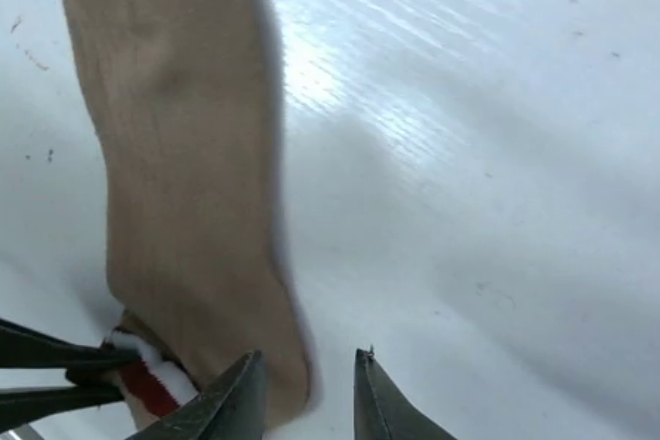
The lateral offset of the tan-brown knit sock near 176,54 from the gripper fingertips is 5 cm to the left.
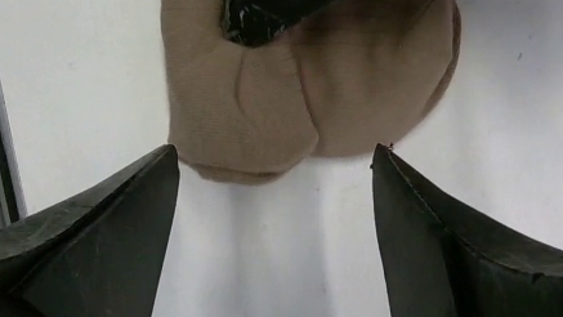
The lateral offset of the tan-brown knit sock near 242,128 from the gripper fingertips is 1 cm to the left.
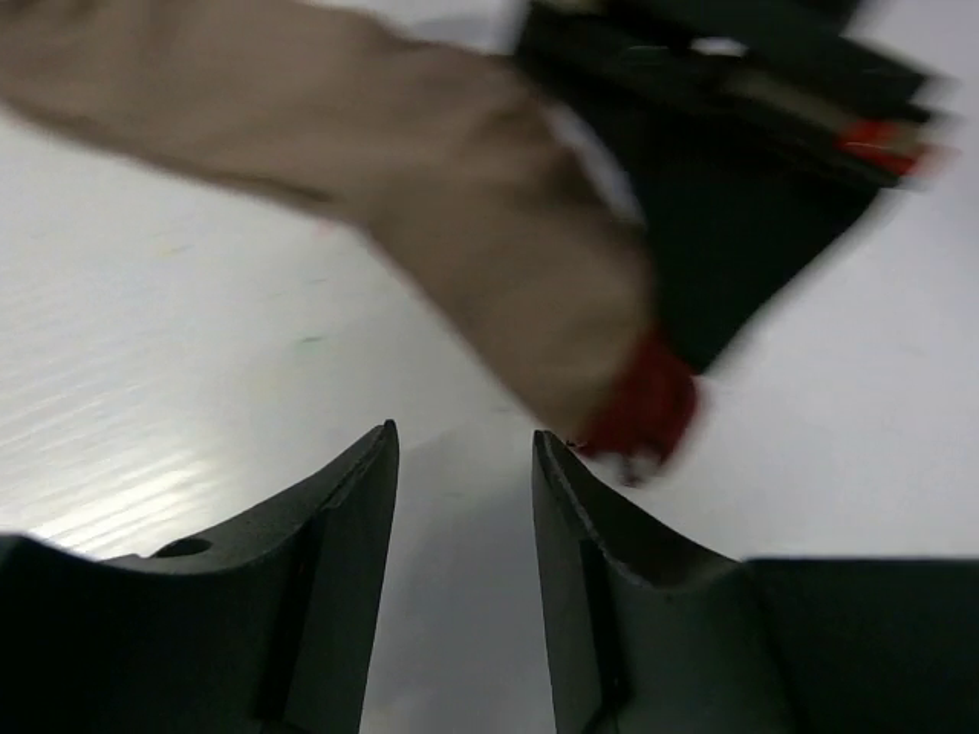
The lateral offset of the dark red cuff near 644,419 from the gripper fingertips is 6 cm to the right.
